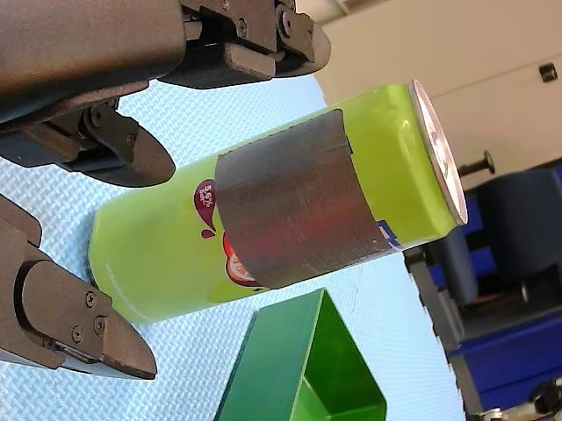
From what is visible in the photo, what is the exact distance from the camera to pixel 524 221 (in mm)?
2021

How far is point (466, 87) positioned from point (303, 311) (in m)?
2.12

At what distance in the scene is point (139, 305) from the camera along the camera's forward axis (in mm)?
227

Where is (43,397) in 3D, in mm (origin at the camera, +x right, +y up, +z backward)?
(-69, -56, -194)

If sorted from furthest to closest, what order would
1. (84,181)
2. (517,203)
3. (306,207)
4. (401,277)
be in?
(517,203)
(401,277)
(84,181)
(306,207)

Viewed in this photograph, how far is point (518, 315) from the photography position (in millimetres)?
2542

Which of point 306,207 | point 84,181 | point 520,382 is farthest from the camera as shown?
point 520,382

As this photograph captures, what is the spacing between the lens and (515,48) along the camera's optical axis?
6.497 ft

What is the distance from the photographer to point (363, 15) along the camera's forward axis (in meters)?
2.13

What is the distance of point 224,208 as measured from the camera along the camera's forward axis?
0.20 meters

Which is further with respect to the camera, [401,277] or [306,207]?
[401,277]

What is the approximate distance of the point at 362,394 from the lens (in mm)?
368

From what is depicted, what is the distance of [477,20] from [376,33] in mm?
431

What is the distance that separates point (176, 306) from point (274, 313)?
11.2 cm

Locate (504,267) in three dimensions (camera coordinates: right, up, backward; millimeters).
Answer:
(1061, -110, -2149)

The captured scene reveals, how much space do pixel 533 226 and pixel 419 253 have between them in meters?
0.48

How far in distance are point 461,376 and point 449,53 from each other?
1622mm

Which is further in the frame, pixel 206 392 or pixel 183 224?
pixel 206 392

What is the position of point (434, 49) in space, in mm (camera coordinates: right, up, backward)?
(768, 751, -2103)

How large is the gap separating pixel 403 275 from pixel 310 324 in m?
0.41

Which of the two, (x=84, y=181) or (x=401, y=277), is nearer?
(x=84, y=181)

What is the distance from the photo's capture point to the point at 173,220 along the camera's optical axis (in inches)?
8.31

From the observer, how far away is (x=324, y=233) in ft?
0.62
